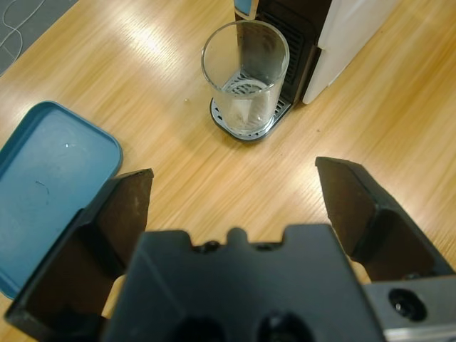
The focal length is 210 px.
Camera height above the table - 26 centimeters
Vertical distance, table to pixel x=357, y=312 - 22 centimeters
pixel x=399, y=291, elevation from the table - 21 centimeters
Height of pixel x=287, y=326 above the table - 22 centimeters
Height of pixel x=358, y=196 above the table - 18 centimeters
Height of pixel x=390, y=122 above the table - 0 centimeters
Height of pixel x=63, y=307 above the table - 20 centimeters
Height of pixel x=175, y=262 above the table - 21 centimeters
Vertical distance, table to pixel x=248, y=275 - 21 centimeters
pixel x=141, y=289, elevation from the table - 21 centimeters
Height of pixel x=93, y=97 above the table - 0 centimeters
